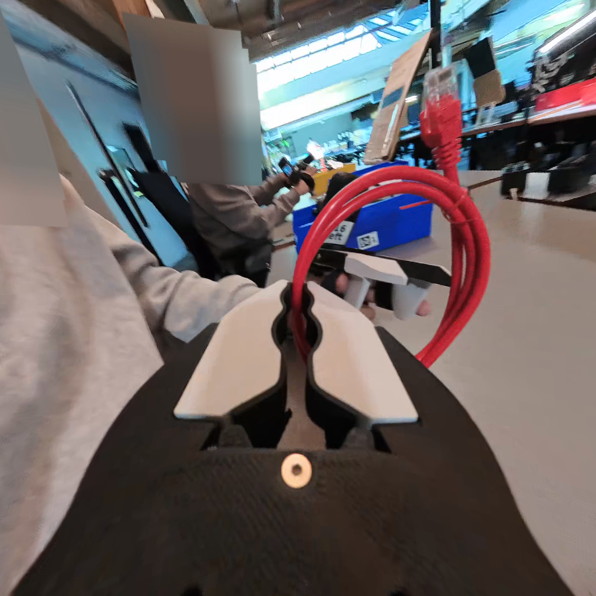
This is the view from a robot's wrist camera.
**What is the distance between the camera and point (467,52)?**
2016 mm

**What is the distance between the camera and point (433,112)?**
112 mm

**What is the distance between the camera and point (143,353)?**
291 mm

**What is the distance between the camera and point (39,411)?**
201 mm

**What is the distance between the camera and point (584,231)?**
379 mm

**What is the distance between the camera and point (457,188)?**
118 mm

